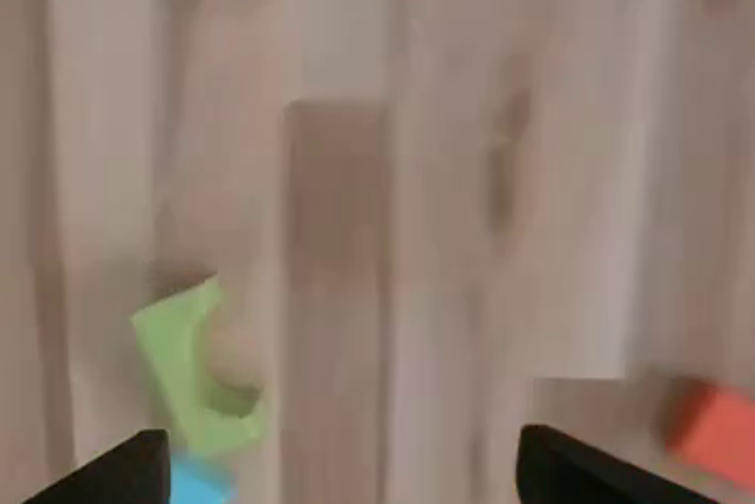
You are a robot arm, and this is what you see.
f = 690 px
Quick sanity check: is the red-orange bar block closer than 0.09m to the end effector tips?
Answer:
No
Quick sanity check: is the lime green bar closer than 0.09m to the end effector tips?
Answer:
No
